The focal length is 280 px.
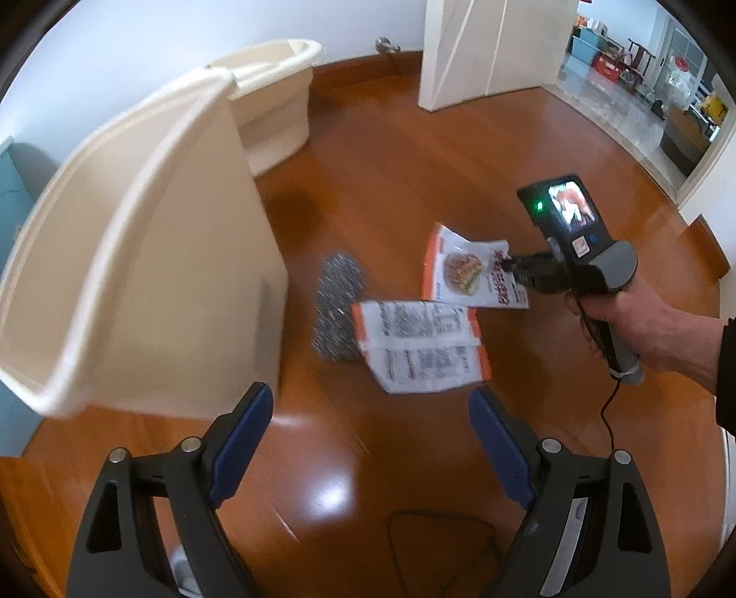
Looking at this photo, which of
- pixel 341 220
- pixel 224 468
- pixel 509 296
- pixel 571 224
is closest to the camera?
pixel 224 468

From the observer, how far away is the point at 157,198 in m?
0.09

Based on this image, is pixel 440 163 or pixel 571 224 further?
pixel 440 163

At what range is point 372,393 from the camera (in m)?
0.30

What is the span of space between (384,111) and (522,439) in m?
0.71

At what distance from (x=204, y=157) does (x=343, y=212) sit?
0.973ft

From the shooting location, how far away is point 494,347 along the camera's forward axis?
12.39 inches

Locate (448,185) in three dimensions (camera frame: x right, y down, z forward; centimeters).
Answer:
(14.0, -21.6, 43.3)

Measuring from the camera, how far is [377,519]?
23.6 centimetres

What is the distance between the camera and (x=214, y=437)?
0.07 meters

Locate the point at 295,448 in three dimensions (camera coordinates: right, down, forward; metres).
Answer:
(-0.080, 0.153, 0.271)

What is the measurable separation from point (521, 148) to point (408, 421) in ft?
2.06

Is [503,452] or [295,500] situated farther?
[295,500]

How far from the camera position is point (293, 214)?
0.41 meters

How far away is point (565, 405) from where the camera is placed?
27.7 cm

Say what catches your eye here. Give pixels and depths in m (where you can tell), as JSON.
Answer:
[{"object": "cream bin", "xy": [152, 258], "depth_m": 0.096}, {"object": "bag", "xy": [465, 272], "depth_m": 0.346}, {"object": "teal cabinet", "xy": [14, 184]}, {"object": "thin black cable", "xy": [440, 514]}, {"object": "white door", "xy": [483, 46]}]

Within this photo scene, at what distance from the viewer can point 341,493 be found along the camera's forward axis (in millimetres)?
250

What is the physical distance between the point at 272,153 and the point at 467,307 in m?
0.42
